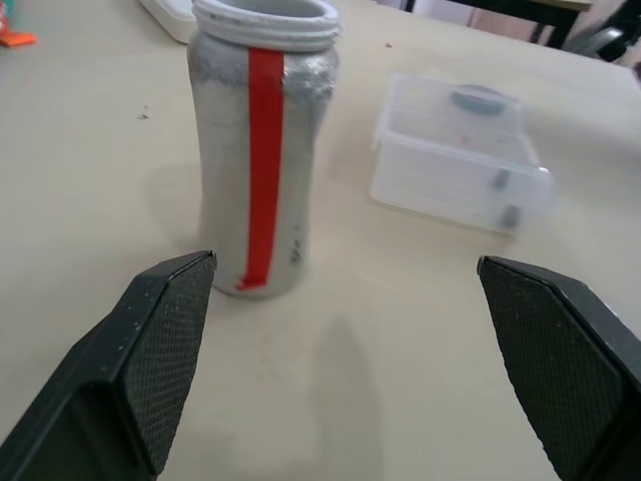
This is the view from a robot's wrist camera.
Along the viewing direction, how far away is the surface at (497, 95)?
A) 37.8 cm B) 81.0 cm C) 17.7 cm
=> A)
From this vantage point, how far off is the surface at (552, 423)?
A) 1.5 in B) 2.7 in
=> B)
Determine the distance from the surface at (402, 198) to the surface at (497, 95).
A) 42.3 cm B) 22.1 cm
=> B)
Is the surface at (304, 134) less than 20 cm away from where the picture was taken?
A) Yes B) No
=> A)
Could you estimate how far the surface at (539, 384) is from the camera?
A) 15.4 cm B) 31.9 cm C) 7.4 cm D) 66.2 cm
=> C)
